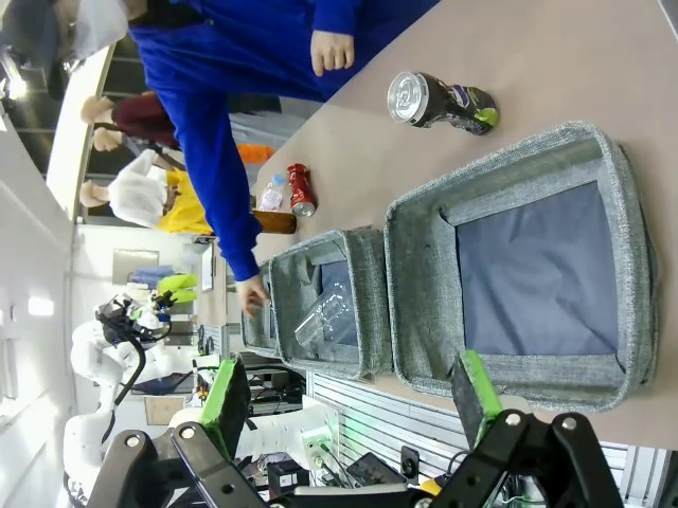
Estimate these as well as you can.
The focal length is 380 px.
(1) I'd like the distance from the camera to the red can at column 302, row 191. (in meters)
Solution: 0.843 meters
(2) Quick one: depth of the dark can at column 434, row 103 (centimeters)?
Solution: 35.7 centimeters
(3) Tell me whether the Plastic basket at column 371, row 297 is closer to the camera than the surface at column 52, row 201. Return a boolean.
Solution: True
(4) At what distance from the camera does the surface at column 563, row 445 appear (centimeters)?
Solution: 8.2 centimeters
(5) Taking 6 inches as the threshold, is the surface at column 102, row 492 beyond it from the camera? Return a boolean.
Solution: False
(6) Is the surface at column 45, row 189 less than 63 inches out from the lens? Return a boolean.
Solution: False
